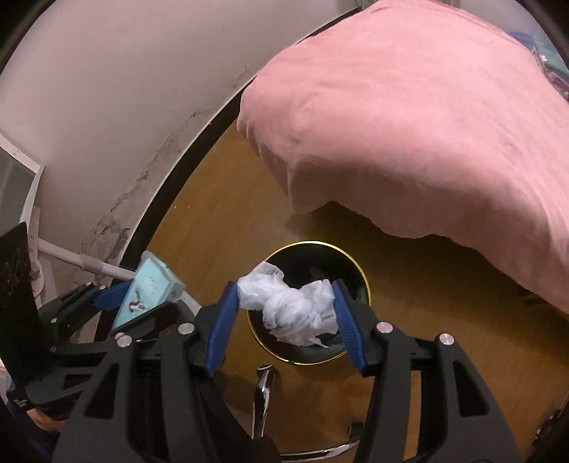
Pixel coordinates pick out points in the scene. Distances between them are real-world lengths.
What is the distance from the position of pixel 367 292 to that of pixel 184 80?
1.008 meters

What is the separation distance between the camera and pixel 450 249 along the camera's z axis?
0.539 meters

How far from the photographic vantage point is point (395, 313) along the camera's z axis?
539 mm

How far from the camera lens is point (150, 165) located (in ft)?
2.542

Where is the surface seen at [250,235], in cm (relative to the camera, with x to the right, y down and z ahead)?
(-11.8, 0.7, 75.4)

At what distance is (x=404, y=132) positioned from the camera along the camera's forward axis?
0.254 meters

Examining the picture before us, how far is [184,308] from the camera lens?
2.210ft

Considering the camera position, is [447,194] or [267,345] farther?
[267,345]

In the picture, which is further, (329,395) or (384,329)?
(329,395)

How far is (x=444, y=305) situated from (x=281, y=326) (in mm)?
637

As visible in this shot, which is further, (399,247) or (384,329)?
(399,247)

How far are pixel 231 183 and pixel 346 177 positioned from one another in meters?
0.632

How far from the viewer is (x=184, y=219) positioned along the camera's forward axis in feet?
2.878

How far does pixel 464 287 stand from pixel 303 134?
0.636 m

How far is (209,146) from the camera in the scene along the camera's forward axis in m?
0.992

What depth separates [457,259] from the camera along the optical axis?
523 millimetres

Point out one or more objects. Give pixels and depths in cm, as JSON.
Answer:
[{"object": "glossy wooden floor", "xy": [221, 199], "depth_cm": 84.9}, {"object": "crumpled white plastic bag", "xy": [288, 306], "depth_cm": 10.7}]

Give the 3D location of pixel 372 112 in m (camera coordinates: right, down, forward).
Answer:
(0.136, -0.189, 0.284)
